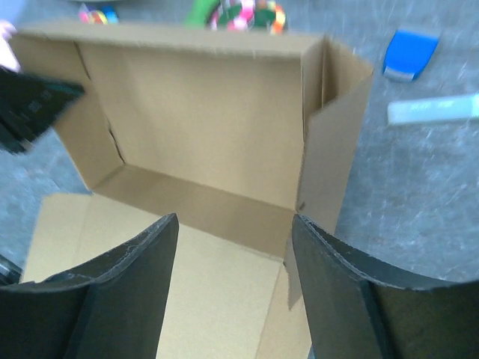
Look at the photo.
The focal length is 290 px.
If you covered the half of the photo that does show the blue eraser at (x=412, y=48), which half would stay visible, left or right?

Left.

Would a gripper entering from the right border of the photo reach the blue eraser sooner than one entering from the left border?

Yes.

